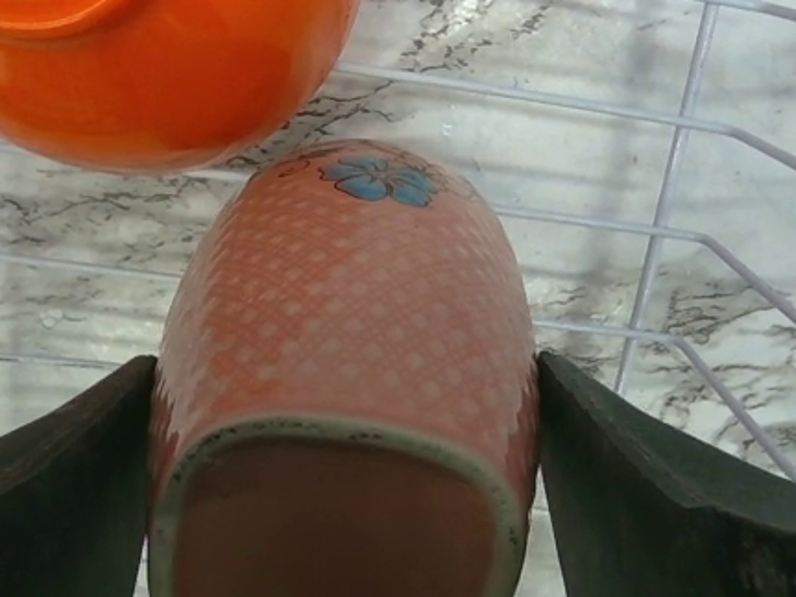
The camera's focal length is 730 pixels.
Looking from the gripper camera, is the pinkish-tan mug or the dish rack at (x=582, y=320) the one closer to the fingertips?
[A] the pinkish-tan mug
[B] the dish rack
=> [A]
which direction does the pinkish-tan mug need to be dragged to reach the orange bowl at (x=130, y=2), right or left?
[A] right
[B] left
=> [B]
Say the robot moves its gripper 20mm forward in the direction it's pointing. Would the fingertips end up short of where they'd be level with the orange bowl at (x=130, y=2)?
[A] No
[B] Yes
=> [B]
